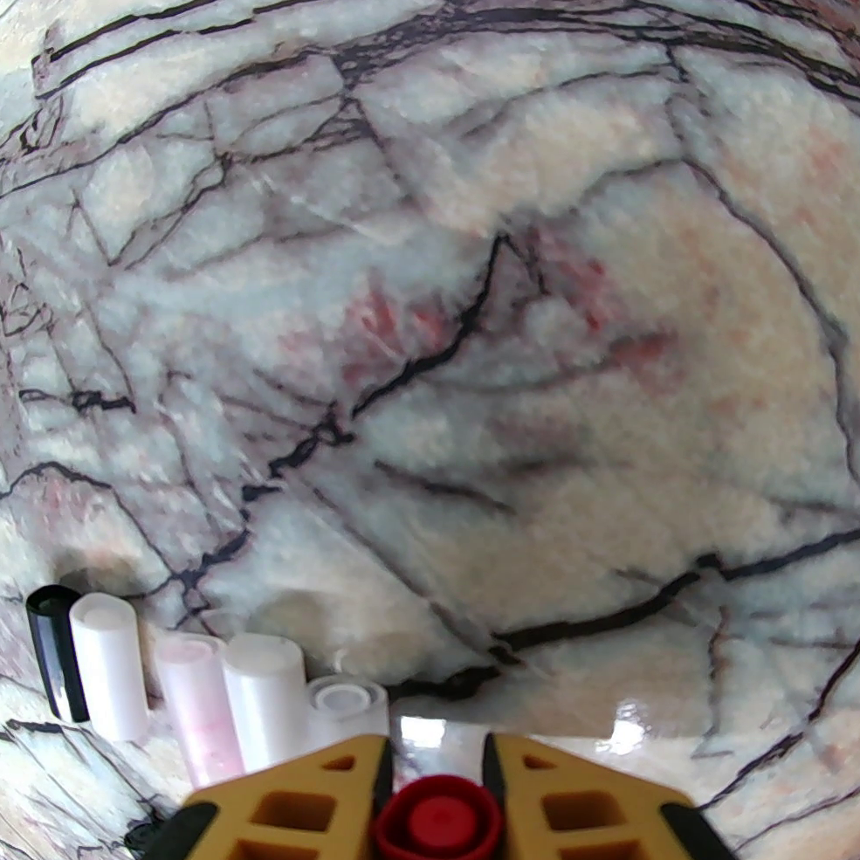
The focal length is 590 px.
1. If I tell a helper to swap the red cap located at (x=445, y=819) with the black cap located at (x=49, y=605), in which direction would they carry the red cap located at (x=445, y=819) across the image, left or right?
left
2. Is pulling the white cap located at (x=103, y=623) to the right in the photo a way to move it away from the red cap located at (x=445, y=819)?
no
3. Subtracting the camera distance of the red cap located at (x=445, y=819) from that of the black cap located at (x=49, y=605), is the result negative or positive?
positive
